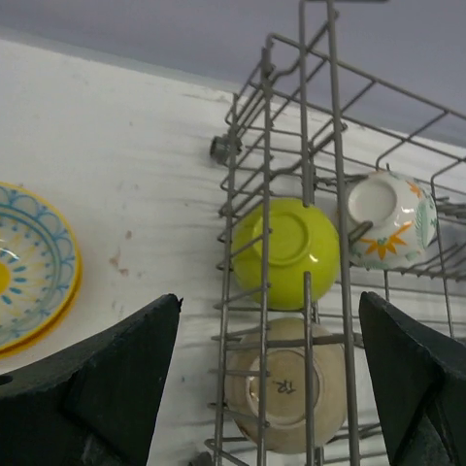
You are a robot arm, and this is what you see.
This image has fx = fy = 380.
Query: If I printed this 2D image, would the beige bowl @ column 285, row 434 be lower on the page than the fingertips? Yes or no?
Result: Yes.
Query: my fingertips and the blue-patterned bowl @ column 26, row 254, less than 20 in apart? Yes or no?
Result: yes
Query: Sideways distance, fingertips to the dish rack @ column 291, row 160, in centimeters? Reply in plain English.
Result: The TCP must translate sideways to align with the dish rack @ column 291, row 160, by 1.2 cm to the right.
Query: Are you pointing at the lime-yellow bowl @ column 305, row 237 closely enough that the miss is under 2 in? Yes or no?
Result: no
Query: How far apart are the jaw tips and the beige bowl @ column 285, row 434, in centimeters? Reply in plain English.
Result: The straight-line distance between the gripper tips and the beige bowl @ column 285, row 434 is 17.7 cm.
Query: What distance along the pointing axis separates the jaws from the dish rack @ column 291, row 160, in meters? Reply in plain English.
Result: Only counting the approach direction, the dish rack @ column 291, row 160 is forward of the fingertip plane by 0.321 m.
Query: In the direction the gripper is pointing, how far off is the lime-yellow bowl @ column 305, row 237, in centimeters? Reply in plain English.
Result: Along where the gripper points, the separation between its tips and the lime-yellow bowl @ column 305, row 237 is 13.3 cm.
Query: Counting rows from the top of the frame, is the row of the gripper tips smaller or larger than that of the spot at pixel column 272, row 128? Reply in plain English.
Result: The row number is larger for the gripper tips.
